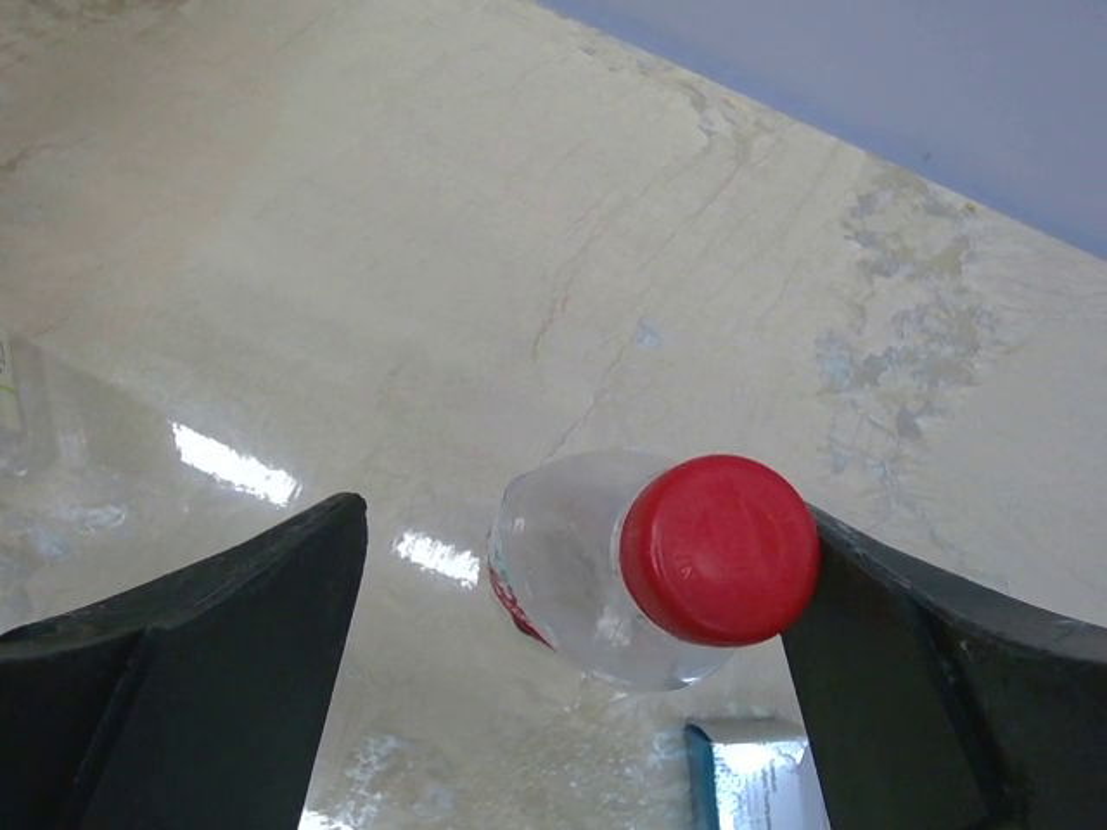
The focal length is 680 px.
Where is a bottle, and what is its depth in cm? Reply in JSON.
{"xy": [647, 566], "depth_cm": 10.3}
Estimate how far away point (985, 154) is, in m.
0.40
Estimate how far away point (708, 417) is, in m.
0.36
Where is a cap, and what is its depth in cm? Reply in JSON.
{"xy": [716, 540], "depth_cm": 10.4}
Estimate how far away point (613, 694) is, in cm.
31.6
